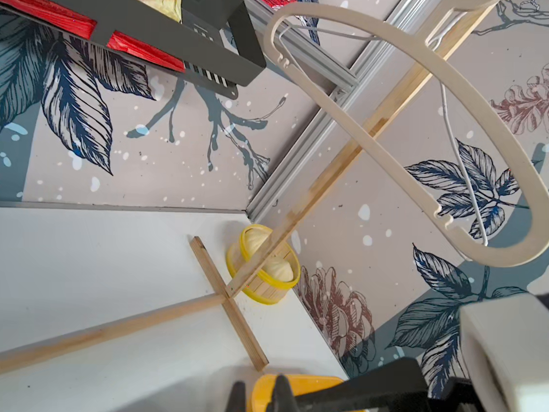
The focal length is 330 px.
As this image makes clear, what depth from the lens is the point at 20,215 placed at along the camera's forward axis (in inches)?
19.00

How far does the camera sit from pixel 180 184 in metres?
0.75

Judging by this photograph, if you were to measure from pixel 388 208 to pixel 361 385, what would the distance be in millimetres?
635

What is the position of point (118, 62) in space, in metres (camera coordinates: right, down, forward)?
(-0.242, -0.207, 0.496)

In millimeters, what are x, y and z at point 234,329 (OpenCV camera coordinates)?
(-77, 215, 605)

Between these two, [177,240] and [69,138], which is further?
[177,240]

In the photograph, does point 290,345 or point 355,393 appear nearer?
point 355,393

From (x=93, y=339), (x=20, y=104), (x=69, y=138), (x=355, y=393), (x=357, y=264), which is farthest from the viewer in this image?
(x=357, y=264)

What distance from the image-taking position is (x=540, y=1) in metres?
0.61

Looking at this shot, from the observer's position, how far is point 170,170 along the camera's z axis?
708mm

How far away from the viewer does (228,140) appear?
762 mm

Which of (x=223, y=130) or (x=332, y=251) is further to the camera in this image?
(x=332, y=251)

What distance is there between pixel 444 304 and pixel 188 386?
51.3cm

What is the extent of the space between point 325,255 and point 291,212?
0.35 metres

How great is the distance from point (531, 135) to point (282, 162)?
51.5cm

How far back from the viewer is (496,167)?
0.64 metres

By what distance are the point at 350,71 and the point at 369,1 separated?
12.7 cm

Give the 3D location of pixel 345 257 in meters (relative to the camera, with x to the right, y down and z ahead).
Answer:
(0.169, 0.118, 0.813)

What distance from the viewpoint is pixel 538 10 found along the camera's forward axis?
60.8 centimetres

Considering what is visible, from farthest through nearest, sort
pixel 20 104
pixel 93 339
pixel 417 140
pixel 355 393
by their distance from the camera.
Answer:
pixel 417 140
pixel 20 104
pixel 93 339
pixel 355 393

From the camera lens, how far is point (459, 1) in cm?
33.7

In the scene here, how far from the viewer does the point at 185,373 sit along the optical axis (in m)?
0.48

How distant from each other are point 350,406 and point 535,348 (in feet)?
0.28
